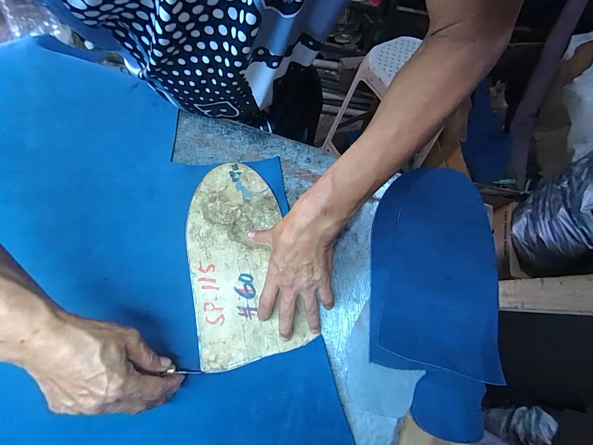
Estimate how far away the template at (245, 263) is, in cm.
38.1
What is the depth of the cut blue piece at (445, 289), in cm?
37.8
